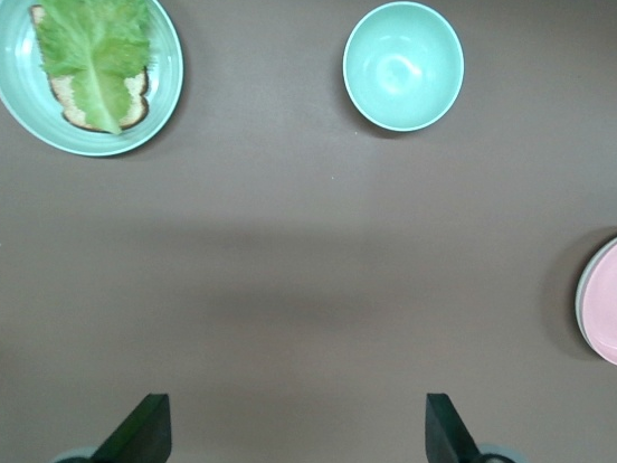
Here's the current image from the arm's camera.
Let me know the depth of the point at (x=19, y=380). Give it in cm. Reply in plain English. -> From the lens, the point at (x=19, y=380) is about 55.7 cm away.
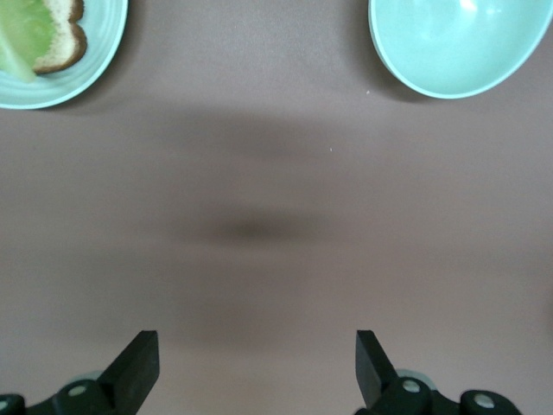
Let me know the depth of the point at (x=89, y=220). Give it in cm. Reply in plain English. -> From the lens, the point at (x=89, y=220) is about 33.4 cm away.
